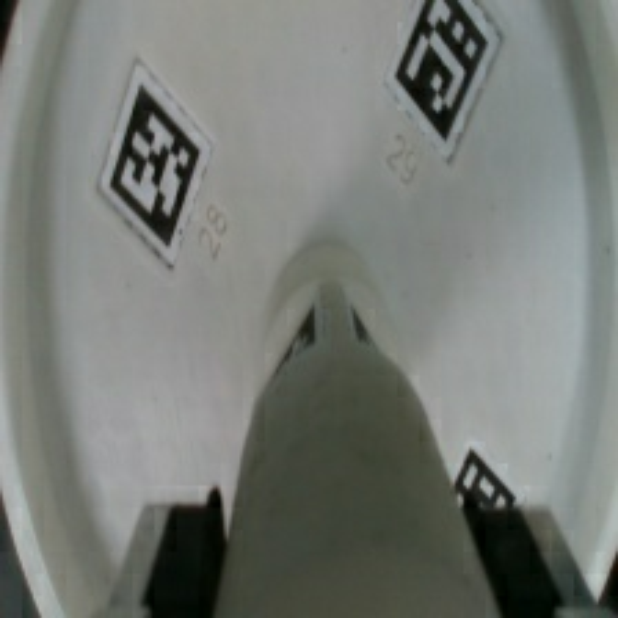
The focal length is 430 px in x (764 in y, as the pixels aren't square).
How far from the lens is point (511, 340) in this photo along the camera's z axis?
0.535ft

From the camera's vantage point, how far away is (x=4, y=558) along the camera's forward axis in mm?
165
